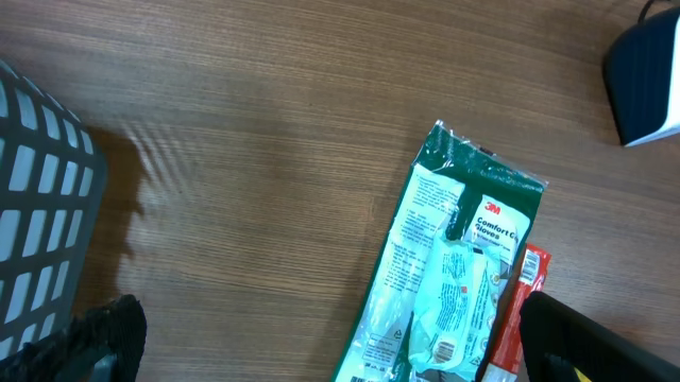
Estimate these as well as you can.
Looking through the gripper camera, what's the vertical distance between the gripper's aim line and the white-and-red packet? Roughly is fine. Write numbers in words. Twenty-one centimetres down
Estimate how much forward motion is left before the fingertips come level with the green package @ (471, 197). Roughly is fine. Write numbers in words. Twenty-two centimetres
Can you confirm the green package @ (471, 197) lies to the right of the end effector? Yep
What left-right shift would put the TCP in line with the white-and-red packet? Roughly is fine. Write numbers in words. Fifteen centimetres to the right
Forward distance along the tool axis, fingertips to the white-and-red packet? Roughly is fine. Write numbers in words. Fifteen centimetres
